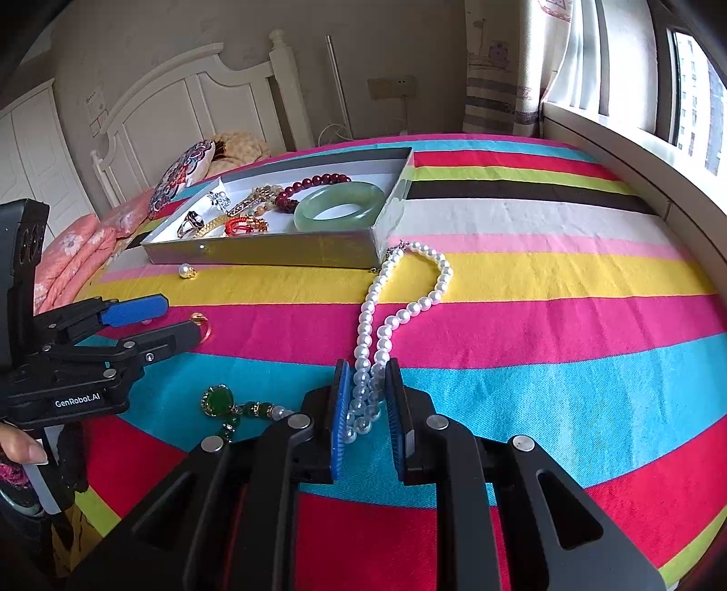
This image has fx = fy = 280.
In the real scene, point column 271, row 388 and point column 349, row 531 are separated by 3.2 inches, point to point.
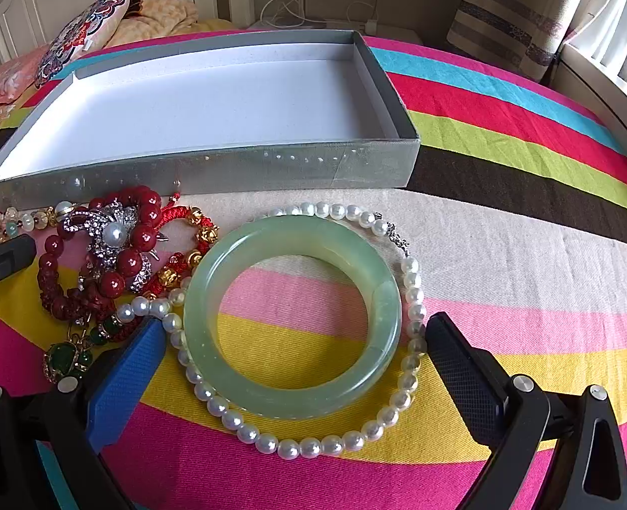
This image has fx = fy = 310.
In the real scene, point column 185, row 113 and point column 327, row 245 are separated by 6.0 inches, point to point.
